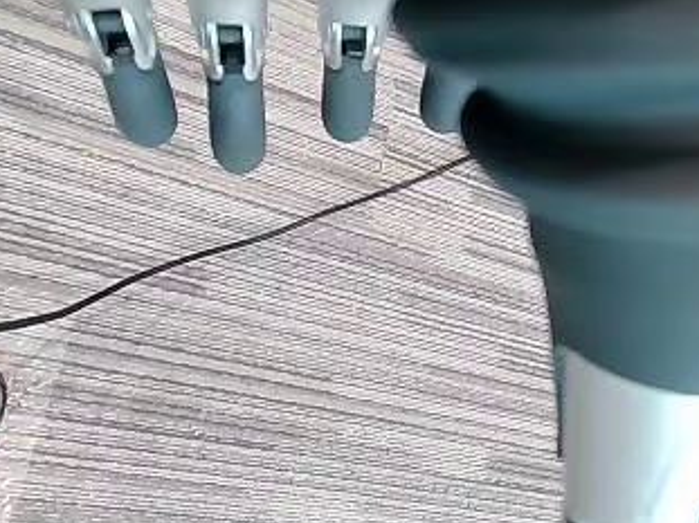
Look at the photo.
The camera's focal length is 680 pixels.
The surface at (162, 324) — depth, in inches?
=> 23.6 inches
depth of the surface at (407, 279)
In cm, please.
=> 70.6 centimetres
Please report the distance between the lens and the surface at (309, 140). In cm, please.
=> 68.4 centimetres
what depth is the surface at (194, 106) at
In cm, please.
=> 63.8 centimetres
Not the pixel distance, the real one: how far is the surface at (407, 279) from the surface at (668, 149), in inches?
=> 24.2 inches
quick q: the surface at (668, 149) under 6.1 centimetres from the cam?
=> No
